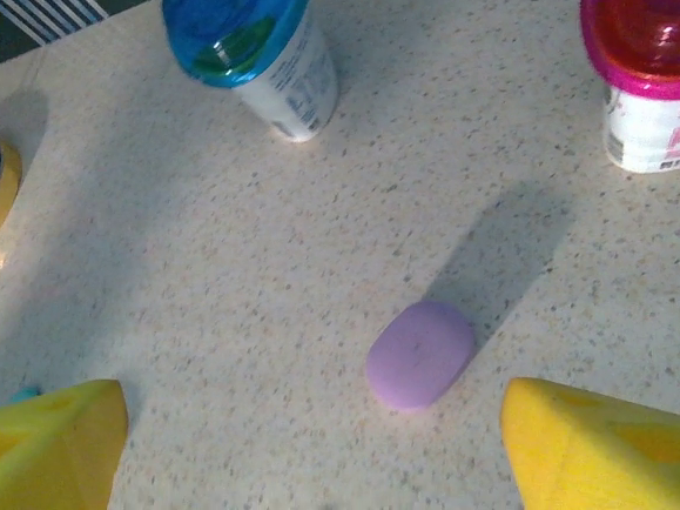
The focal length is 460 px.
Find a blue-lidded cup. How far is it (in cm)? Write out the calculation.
Pixel: (281, 75)
Endpoints: (178, 64), (321, 30)
Span in the image = sqrt((321 - 178)^2 + (64 - 30)^2) = 147 px
Actual span ≈ 9.1 cm
Distance = focal length * actual span / span in the image = 460 * 9.1 / 147 = 28.5 cm
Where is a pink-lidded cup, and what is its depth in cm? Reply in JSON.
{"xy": [643, 122], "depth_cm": 18.9}
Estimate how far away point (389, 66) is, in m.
0.33
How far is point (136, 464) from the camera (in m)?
0.30
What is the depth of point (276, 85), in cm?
27.2
